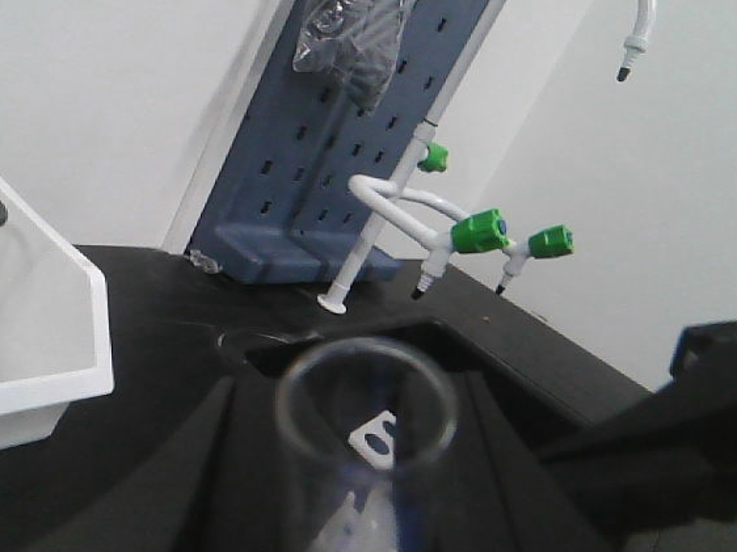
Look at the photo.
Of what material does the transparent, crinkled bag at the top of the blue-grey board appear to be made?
Clear plastic
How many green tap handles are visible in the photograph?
Three green tap handles are visible.
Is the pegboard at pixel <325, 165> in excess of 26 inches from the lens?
yes
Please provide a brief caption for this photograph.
White taps over a dark sink and worktop
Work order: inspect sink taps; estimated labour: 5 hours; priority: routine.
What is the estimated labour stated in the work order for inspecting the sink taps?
The estimated labour is 5 hours.
